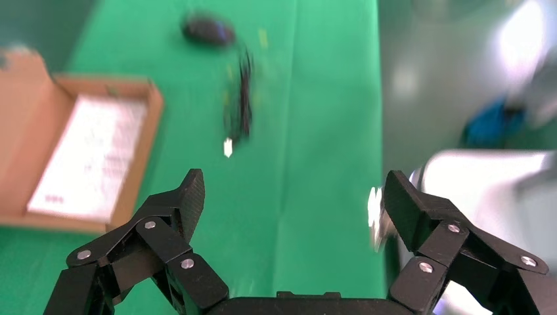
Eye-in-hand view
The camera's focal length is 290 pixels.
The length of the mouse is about 0.096m.
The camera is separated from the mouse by 0.510m.
